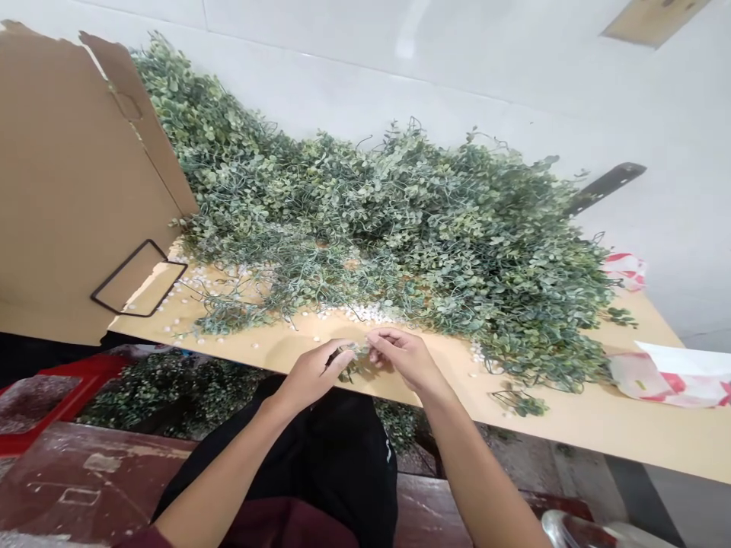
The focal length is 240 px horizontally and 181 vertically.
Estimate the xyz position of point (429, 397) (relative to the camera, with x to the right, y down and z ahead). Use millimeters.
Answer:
(82, 219, 342)

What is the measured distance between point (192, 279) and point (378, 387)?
41.4cm

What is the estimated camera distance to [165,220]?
0.39 metres

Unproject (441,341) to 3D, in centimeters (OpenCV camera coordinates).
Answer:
(14.0, 17.2, 49.6)

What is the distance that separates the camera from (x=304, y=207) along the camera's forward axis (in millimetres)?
533

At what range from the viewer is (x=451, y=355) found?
0.48m

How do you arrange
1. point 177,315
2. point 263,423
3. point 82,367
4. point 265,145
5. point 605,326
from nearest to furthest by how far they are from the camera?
1. point 263,423
2. point 177,315
3. point 265,145
4. point 605,326
5. point 82,367

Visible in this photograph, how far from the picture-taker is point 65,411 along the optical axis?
23.95 inches

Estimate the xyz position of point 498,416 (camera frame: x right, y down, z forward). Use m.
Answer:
(0.208, 0.303, 0.428)

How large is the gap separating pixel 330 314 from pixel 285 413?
20.9 centimetres

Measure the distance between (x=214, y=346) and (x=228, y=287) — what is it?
5.61 inches

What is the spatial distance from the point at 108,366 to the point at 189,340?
936mm

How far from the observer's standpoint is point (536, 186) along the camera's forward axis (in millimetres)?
536

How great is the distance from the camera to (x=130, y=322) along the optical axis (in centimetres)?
33.6

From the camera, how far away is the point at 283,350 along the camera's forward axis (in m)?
0.38

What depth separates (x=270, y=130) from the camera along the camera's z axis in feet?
1.71

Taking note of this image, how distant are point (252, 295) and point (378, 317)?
245 mm

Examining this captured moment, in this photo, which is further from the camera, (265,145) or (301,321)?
(265,145)

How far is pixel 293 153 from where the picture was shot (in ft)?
1.75

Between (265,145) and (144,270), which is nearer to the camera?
(144,270)

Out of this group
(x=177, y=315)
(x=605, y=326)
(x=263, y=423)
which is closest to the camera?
(x=263, y=423)

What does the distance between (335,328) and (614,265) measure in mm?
793
